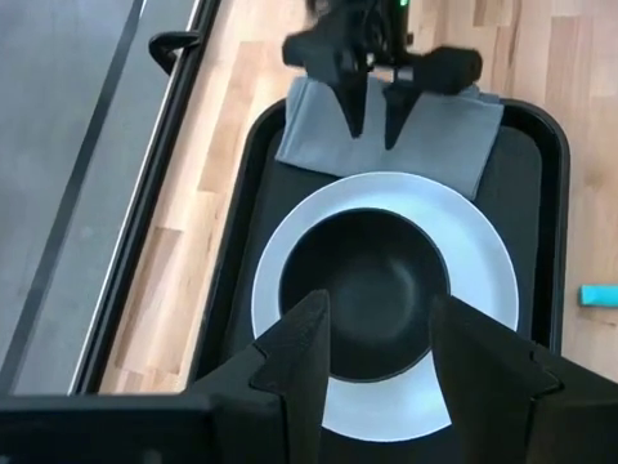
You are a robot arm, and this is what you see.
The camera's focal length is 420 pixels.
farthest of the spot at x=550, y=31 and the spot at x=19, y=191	spot at x=19, y=191
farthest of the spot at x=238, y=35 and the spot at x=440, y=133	spot at x=238, y=35
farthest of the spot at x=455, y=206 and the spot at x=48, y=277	spot at x=48, y=277
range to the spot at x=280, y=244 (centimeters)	45.7
